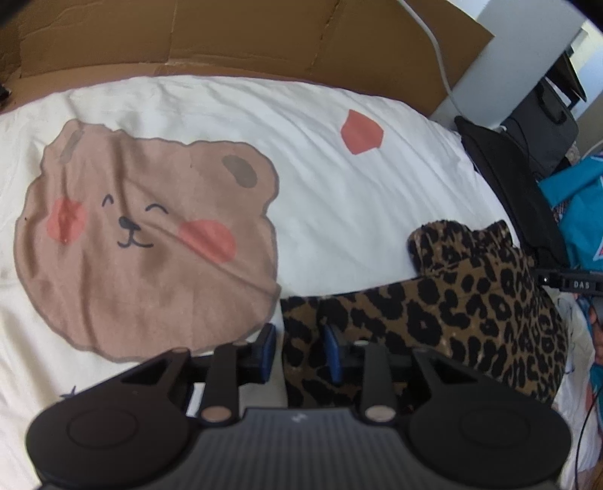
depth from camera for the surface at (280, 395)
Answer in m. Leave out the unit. 0.137
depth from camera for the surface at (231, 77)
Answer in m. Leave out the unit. 0.267
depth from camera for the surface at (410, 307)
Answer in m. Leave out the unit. 0.172
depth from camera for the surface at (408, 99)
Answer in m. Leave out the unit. 0.375
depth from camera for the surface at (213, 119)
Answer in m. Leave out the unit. 0.220
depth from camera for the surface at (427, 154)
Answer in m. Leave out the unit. 0.314
